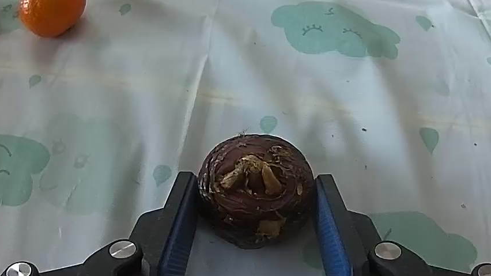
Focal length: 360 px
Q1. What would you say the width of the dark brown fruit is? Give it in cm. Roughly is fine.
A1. My estimate is 4 centimeters.

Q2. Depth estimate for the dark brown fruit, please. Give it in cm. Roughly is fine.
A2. About 11 centimeters.

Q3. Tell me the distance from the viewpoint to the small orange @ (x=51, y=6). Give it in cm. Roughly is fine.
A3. Roughly 16 centimeters from the viewpoint.

